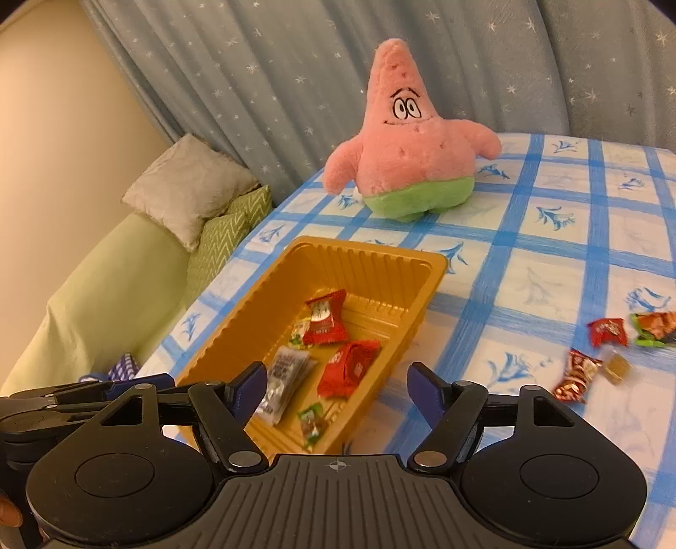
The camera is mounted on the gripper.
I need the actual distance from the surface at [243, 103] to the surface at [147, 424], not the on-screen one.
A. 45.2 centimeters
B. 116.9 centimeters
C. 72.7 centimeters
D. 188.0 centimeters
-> B. 116.9 centimeters
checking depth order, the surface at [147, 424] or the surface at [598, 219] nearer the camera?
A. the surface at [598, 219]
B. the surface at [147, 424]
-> B. the surface at [147, 424]
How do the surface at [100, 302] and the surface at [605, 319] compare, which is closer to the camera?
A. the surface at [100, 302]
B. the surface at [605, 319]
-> B. the surface at [605, 319]
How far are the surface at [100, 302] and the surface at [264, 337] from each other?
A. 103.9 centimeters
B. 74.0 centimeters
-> A. 103.9 centimeters
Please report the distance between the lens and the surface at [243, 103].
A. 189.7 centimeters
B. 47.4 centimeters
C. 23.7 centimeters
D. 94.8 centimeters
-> D. 94.8 centimeters
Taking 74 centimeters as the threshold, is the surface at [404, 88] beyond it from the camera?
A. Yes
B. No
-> B. No
